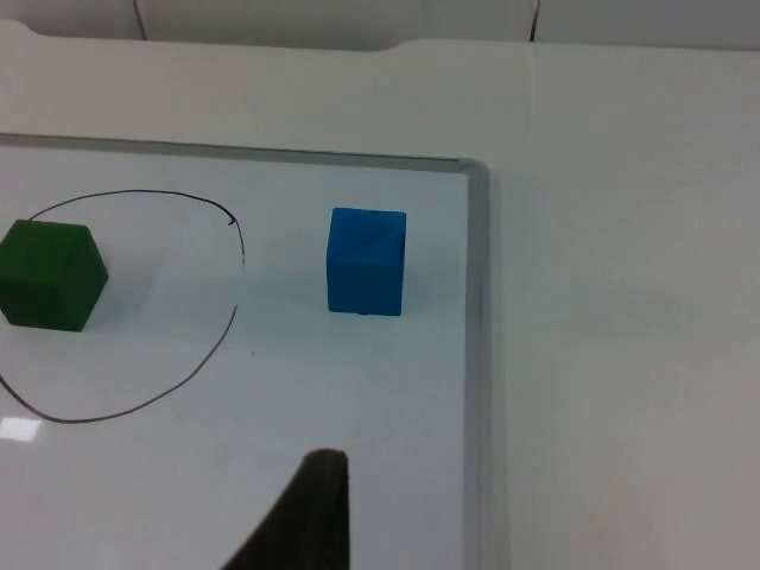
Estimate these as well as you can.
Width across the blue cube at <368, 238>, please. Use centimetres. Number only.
4.7
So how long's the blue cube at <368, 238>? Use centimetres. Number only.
6.8
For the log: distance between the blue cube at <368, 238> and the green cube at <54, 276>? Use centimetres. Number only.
19.0
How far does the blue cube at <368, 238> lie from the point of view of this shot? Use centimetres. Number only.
45.6
